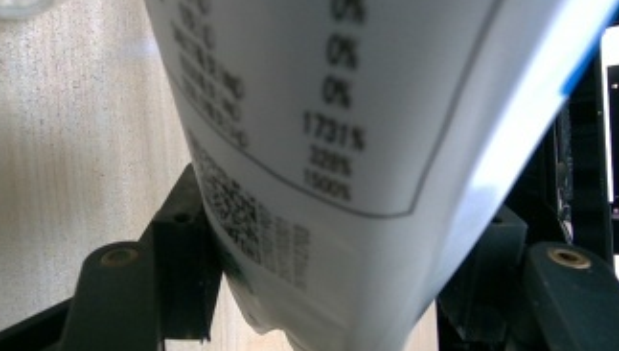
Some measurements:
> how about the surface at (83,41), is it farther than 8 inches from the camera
no
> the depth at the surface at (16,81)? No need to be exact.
5 inches
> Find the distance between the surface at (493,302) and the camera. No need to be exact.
3 inches
